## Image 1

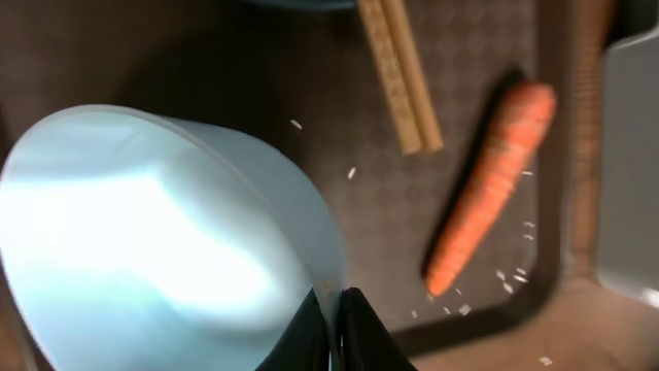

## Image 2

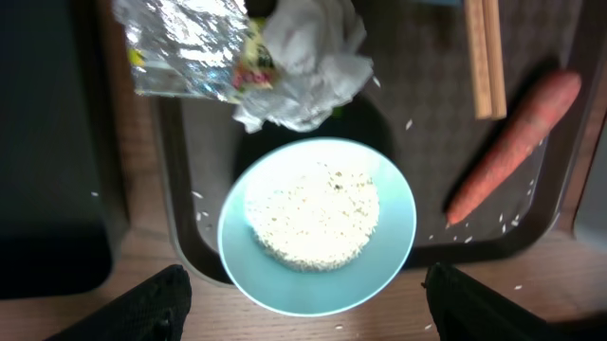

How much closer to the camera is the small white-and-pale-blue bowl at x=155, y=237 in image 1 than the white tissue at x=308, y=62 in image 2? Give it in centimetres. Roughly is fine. 3 cm
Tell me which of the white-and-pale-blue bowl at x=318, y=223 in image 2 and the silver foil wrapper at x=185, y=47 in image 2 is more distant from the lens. The white-and-pale-blue bowl
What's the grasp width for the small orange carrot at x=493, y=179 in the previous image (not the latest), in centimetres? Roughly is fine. 2 cm
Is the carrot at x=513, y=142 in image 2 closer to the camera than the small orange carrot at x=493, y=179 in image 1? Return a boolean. False
